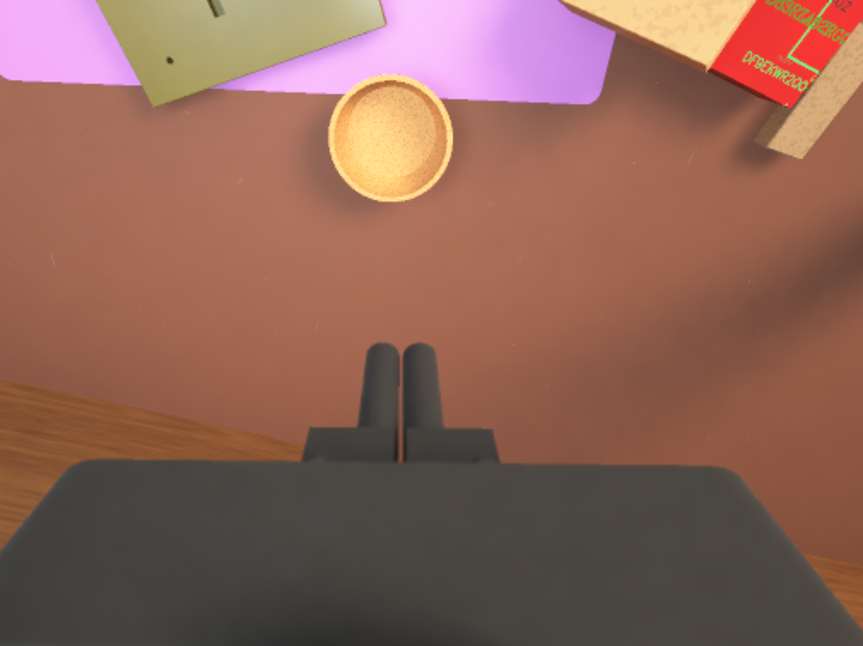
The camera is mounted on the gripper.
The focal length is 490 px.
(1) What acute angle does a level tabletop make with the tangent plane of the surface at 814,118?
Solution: About 0 degrees.
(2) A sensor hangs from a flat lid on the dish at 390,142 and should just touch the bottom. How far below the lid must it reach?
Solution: About 0.9 inches.
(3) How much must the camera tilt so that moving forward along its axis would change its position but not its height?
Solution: About 55 degrees.
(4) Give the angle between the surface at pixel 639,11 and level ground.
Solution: About 31 degrees.
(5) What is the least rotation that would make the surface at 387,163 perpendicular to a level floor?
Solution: About 90 degrees.
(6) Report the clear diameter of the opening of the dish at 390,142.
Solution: About 3.1 inches.
